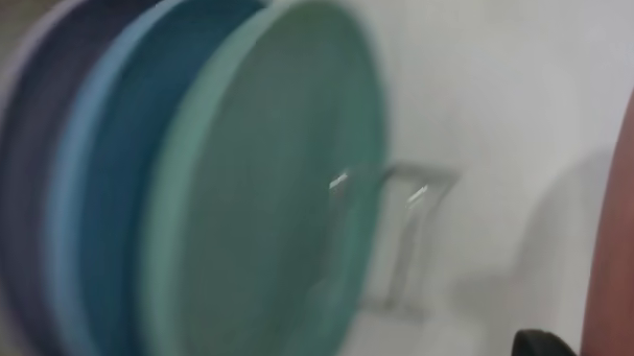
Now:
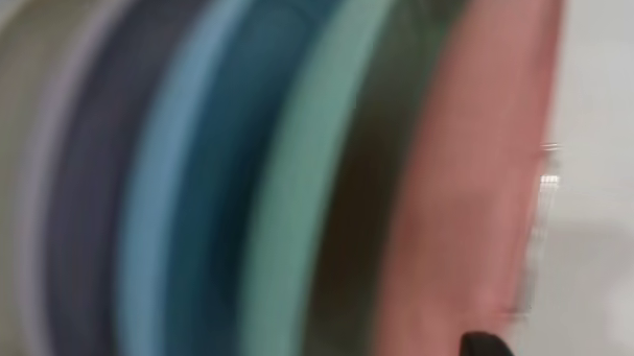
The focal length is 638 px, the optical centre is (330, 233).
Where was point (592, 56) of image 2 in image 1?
[501, 99]
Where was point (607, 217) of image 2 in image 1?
[502, 239]
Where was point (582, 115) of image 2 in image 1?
[488, 149]
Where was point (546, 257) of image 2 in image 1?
[449, 270]
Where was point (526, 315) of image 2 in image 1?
[429, 320]
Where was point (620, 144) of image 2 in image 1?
[518, 177]
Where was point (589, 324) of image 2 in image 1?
[481, 332]
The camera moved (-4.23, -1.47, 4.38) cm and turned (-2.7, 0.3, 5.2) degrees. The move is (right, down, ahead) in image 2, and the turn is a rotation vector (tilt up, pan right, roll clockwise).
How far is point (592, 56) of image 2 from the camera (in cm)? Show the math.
Match in image 1: (501, 99)
Lens distortion: small
Corrected for the turn = (501, 99) rotated by (2.7, -0.3, -5.2) degrees = (485, 52)
Shift in x = 485 - 592 = -107 px
Pixels from centre = 485 - 330 = 155 px
Depth = (focal length * move right - pixels from centre * move ahead) / shift = (638 * (-4.23) - 155 * 4.38) / (-107) = (-2698.74 - 678.9) / (-107) = -3377.64 / (-107) = 31.6 cm
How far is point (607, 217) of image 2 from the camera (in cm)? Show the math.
Match in image 1: (502, 239)
Lens distortion: small
Corrected for the turn = (502, 239) rotated by (2.7, -0.3, -5.2) degrees = (497, 194)
Shift in x = 497 - 607 = -110 px
Pixels from centre = 497 - 330 = 167 px
Depth = (focal length * move right - pixels from centre * move ahead) / shift = (638 * (-4.23) - 167 * 4.38) / (-110) = (-2698.74 - 731.46) / (-110) = -3430.2 / (-110) = 31.2 cm
